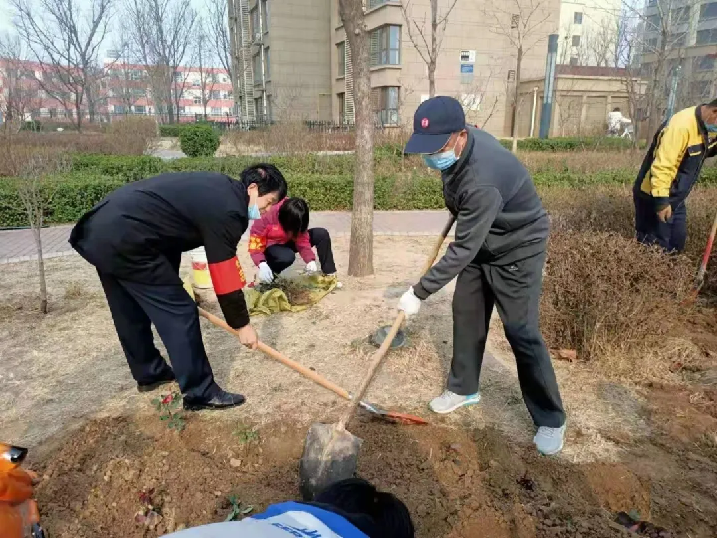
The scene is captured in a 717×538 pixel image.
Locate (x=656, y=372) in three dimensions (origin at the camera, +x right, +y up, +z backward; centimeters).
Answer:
(189, -66, -330)

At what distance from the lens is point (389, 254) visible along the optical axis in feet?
20.8

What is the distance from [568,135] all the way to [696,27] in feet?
26.2

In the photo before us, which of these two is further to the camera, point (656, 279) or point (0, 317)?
point (0, 317)

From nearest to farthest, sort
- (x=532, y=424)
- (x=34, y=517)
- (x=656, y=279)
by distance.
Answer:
(x=34, y=517) < (x=532, y=424) < (x=656, y=279)

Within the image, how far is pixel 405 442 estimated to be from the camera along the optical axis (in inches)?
103

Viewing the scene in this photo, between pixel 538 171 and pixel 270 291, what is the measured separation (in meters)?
8.32

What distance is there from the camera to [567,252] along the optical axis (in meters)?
3.52

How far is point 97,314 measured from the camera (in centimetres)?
438

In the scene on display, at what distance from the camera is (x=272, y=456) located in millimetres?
2572

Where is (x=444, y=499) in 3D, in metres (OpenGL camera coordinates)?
(0.37, -0.99, -2.23)

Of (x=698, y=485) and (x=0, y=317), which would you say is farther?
(x=0, y=317)

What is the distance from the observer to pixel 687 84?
1852 cm

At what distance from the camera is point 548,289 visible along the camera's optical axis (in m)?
3.62

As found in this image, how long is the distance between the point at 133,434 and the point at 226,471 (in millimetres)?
642

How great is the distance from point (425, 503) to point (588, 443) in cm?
99

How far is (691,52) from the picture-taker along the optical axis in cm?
2791

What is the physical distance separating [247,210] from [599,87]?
1133 inches

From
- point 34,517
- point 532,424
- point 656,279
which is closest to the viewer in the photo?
point 34,517

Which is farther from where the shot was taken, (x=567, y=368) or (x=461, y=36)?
(x=461, y=36)

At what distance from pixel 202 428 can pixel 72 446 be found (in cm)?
62

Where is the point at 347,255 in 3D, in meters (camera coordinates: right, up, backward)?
(-0.13, 0.17, -6.37)

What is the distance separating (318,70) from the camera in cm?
3056
